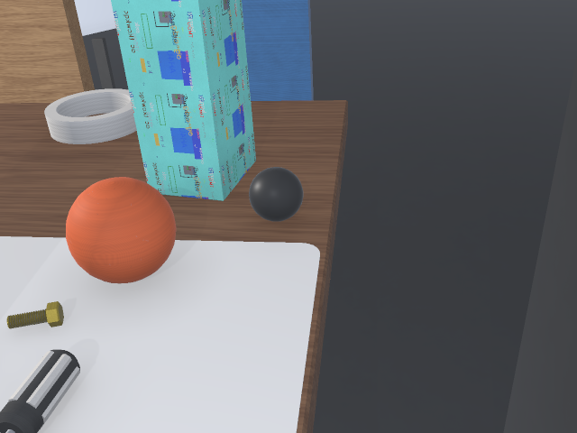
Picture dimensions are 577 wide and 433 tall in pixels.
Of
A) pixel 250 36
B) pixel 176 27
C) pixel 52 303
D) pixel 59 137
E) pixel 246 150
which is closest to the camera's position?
pixel 52 303

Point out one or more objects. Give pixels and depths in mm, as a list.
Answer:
- ball (276,194): 409 mm

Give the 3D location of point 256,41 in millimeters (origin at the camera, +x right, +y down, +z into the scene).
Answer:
(-124, -677, 2275)

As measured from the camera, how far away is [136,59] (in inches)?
16.69

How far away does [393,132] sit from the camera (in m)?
2.18

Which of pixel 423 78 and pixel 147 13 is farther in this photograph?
pixel 423 78

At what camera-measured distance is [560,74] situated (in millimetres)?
2646

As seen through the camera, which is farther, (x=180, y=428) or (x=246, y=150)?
(x=246, y=150)

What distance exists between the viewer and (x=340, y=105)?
2.099ft

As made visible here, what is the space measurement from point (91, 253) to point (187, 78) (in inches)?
5.91

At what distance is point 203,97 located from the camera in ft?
1.39

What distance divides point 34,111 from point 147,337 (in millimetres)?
449

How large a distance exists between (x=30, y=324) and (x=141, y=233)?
3.28 inches

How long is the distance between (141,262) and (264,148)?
0.761 ft

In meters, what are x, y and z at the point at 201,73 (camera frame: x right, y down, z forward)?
(-0.061, -0.101, 0.414)

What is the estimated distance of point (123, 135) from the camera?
59.5 centimetres

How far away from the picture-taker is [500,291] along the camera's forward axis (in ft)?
4.41

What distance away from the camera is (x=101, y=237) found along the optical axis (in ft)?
1.10
